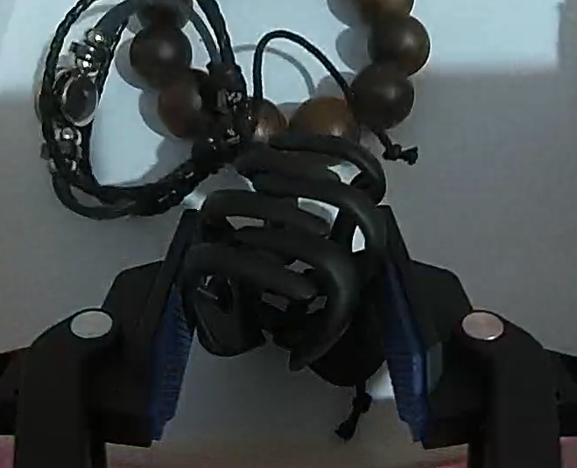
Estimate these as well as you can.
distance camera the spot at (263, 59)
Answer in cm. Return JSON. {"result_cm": 17.2}
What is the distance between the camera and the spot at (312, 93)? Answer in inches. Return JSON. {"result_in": 6.7}
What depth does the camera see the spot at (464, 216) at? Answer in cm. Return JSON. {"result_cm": 15.7}
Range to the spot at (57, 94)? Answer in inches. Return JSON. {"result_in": 5.7}
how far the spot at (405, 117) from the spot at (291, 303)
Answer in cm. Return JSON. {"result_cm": 7.4}
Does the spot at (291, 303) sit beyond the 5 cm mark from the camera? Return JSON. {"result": true}
